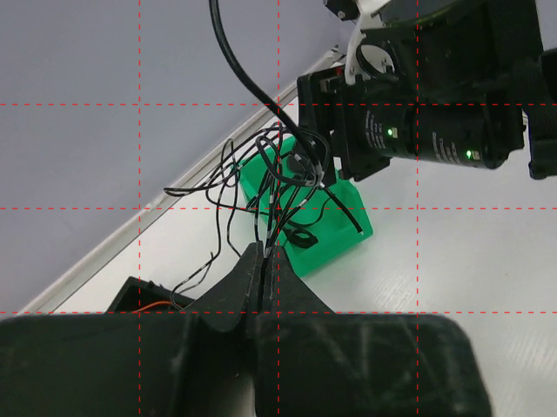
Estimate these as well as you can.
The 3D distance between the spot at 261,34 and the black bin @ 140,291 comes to 0.47 meters.
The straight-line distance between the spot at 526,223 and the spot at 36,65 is 0.63 meters.
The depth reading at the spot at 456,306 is 0.41 meters.
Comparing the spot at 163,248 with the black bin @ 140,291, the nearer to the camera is the black bin @ 140,291.
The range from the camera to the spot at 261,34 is 0.59 meters.
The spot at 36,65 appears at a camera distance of 0.36 meters.
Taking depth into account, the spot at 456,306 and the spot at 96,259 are 0.52 meters apart.
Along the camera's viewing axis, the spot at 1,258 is 0.44 meters out.
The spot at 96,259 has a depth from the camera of 0.53 meters.
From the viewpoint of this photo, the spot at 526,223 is 0.46 meters away.
